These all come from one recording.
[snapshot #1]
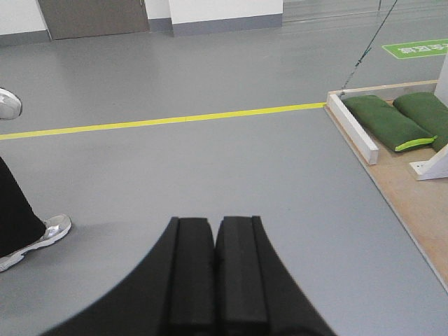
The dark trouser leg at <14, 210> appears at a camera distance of 1.16 m.
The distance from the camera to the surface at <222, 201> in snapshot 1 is 1.40 m.
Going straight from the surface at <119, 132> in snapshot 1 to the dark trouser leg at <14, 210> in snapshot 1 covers 0.85 m.
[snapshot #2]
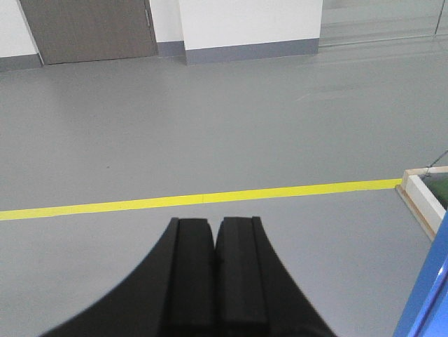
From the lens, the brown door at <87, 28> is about 2.77 m away.
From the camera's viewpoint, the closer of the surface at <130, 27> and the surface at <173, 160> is the surface at <173, 160>.
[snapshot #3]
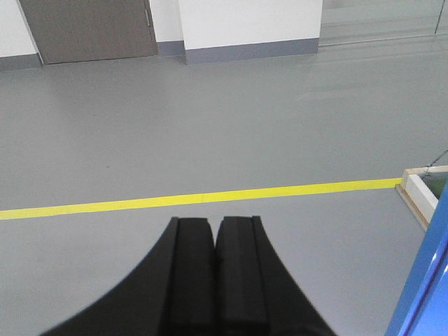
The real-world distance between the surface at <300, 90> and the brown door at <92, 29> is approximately 1.74 m.
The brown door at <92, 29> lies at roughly 2.79 m from the camera.
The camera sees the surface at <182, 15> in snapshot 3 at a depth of 2.47 m.
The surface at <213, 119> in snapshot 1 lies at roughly 1.94 m from the camera.
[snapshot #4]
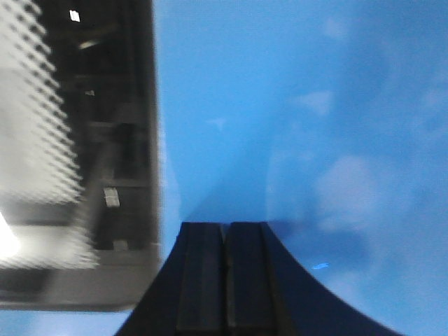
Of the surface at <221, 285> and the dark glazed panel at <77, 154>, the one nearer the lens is the surface at <221, 285>.
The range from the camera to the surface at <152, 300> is 0.07 m.
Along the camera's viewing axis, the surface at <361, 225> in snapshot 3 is 1.24 m out.
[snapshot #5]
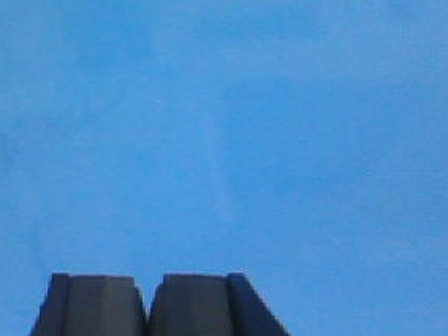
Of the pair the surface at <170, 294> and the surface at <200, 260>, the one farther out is the surface at <200, 260>.
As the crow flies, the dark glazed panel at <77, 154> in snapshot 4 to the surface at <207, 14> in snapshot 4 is 0.06 m.
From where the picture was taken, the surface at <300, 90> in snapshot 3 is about 2.13 m away.
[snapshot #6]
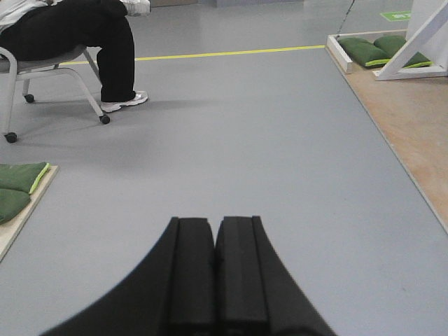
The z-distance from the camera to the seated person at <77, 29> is 1.73 m.
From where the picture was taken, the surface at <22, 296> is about 1.14 m away.
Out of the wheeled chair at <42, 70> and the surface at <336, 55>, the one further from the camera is the surface at <336, 55>.
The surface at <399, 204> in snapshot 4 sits 0.11 m from the camera.
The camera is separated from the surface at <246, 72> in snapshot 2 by 2.44 m.
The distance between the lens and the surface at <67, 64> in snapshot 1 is 2.89 m.
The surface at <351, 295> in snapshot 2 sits 1.03 m from the camera.
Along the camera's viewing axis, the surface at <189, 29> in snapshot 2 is 2.51 m out.
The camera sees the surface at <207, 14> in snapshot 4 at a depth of 0.08 m.
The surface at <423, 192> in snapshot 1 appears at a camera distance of 1.30 m.
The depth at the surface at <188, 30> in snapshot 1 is 3.17 m.
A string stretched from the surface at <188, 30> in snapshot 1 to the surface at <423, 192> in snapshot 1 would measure 2.47 m.
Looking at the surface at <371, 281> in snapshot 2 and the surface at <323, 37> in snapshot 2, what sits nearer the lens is the surface at <371, 281> in snapshot 2.
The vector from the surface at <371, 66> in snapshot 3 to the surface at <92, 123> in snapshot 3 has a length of 1.81 m.
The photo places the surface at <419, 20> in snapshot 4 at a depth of 0.08 m.
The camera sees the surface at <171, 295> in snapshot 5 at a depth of 0.10 m.
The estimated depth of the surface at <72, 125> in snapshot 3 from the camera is 2.09 m.
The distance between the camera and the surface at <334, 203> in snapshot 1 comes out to 1.33 m.
